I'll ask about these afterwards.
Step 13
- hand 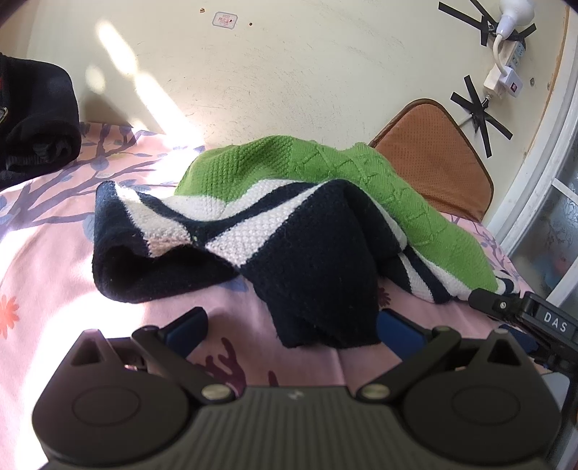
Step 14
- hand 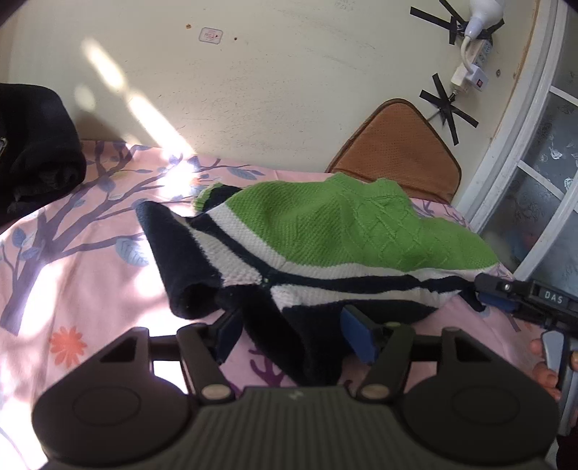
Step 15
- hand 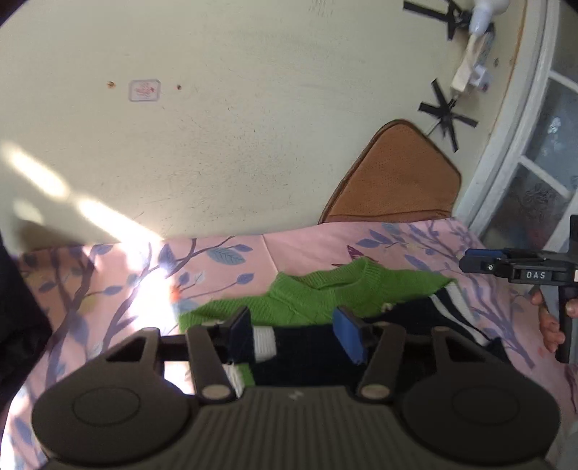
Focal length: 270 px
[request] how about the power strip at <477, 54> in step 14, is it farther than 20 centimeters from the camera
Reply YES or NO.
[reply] YES
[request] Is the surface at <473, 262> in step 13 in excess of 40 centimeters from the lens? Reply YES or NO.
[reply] NO
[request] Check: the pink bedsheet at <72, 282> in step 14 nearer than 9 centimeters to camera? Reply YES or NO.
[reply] NO
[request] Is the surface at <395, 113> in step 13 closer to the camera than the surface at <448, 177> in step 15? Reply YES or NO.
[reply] YES
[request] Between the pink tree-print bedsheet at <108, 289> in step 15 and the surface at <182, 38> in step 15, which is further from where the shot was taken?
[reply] The pink tree-print bedsheet at <108, 289> in step 15
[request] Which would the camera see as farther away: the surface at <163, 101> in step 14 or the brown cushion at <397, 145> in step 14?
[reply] The brown cushion at <397, 145> in step 14
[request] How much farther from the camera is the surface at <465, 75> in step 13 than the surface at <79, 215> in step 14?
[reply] 14.0 centimeters
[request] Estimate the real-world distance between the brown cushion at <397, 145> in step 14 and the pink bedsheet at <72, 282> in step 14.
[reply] 57.0 centimeters
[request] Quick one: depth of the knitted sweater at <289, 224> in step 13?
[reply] 12.7 centimeters
